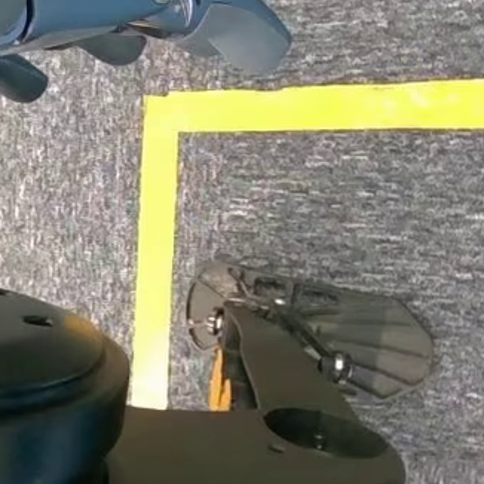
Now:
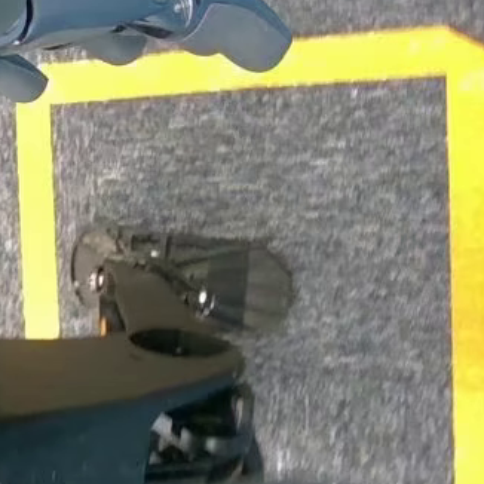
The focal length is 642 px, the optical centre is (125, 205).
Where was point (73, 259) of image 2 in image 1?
[190, 295]
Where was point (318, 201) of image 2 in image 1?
[472, 260]
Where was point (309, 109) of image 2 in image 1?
[470, 156]
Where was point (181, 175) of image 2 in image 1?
[315, 218]
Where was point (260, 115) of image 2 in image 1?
[411, 159]
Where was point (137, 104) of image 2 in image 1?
[272, 138]
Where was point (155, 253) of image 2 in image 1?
[280, 300]
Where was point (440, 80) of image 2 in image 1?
out of view
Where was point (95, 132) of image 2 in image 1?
[224, 165]
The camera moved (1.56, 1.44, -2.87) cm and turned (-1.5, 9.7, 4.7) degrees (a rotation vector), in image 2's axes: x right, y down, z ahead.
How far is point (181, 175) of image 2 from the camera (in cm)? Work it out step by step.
In image 1: (315, 218)
Lens distortion: small
Corrected for the turn = (315, 218) rotated by (1.5, -9.7, -4.7) degrees = (201, 190)
Parallax in x = 201 − 181 = 20 px
Pixels from centre = 201 − 125 = 76 px
Depth = (focal length × move right − pixels from centre × move ahead) / parallax = (642 × 1.56 − 76 × (-2.87)) / 20 = (1001.52 − (-218.12)) / 20 = 1219.64 / 20 = 61.0 cm
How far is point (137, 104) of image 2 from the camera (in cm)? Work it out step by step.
In image 1: (272, 138)
Lens distortion: small
Corrected for the turn = (272, 138) rotated by (1.5, -9.7, -4.7) degrees = (155, 115)
Parallax in x = 155 − 137 = 18 px
Pixels from centre = 155 − 125 = 30 px
Depth = (focal length × move right − pixels from centre × move ahead) / parallax = (642 × 1.56 − 30 × (-2.87)) / 18 = (1001.52 − (-86.1)) / 18 = 1087.62 / 18 = 60.4 cm
